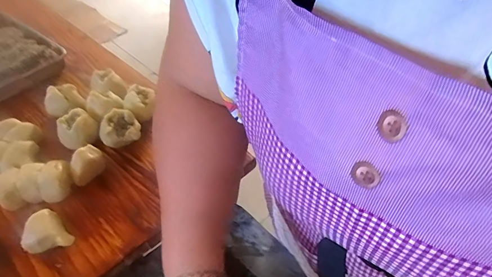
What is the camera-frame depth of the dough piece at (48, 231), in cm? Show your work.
Edge pixels: (21, 238), (75, 238)
True size parallel to the image plane ≈ 8.4 cm
Size in the image = 75 − 21 = 54 px
Focal length ≈ 360 px
Distance = focal length × true size / size in the image = 360 × 8.4 / 54 = 56.0 cm
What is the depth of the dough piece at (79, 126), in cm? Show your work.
Edge pixels: (56, 128), (98, 128)
True size parallel to the image plane ≈ 8.3 cm
Size in the image = 98 − 56 = 42 px
Distance = focal length × true size / size in the image = 360 × 8.3 / 42 = 71.1 cm
